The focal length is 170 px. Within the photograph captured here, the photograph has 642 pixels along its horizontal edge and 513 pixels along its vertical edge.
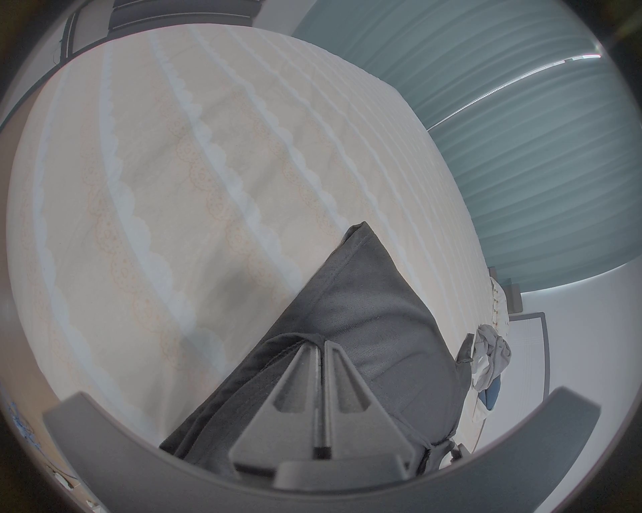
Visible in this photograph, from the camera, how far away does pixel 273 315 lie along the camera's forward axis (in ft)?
0.39

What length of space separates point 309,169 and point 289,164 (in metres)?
0.02

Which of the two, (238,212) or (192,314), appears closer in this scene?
(192,314)

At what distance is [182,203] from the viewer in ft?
0.32

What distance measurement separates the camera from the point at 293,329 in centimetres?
12.1

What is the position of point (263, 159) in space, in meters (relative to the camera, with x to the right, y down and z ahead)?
(-0.051, -0.089, 0.141)

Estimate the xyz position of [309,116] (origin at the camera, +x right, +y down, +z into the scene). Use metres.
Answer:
(-0.014, -0.188, 0.193)

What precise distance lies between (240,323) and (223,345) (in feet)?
0.06

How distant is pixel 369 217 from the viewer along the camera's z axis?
0.21m

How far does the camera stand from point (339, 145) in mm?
211

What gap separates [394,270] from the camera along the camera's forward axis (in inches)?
7.68

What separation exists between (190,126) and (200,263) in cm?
12.2

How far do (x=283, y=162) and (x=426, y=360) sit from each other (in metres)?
0.32

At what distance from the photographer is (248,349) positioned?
0.338ft

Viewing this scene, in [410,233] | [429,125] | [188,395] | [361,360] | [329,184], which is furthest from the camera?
[429,125]

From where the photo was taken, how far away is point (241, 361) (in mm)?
98

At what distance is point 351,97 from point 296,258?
395 millimetres

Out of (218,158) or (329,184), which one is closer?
(218,158)

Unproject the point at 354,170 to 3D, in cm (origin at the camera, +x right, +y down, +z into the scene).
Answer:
(4.7, -11.5, 21.5)

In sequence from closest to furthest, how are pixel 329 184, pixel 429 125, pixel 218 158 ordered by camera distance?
pixel 218 158
pixel 329 184
pixel 429 125

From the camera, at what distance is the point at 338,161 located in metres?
0.20

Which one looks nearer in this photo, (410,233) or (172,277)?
(172,277)

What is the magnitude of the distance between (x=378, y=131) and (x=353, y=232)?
287 mm
